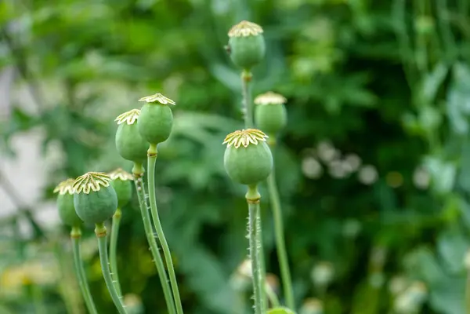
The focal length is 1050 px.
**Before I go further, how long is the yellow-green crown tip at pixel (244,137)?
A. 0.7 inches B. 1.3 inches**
B. 1.3 inches

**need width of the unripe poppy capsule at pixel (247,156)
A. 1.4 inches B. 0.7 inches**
A. 1.4 inches

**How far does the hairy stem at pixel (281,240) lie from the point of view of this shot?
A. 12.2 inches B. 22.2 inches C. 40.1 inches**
C. 40.1 inches

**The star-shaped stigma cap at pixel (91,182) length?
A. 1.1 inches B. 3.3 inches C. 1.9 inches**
A. 1.1 inches

